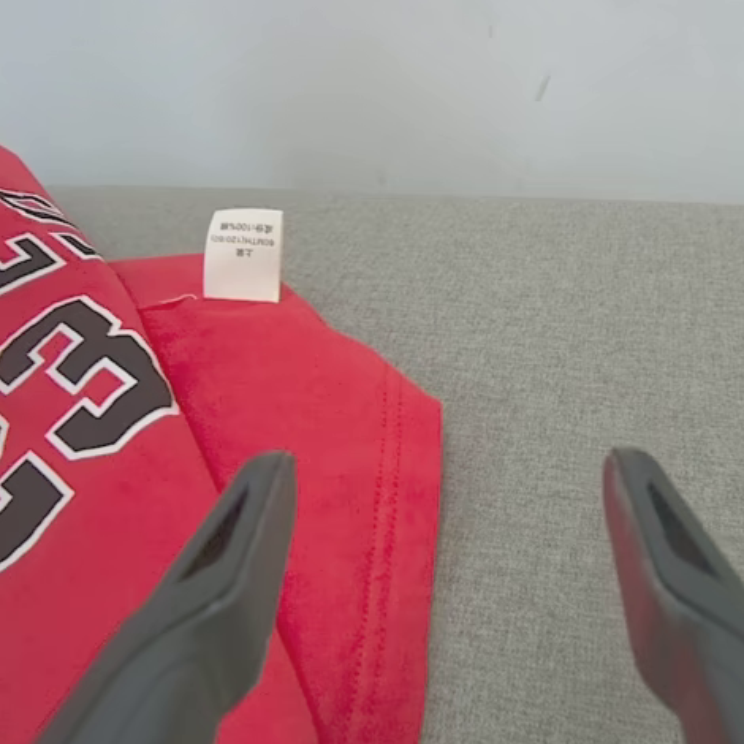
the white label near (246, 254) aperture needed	2.5 centimetres.
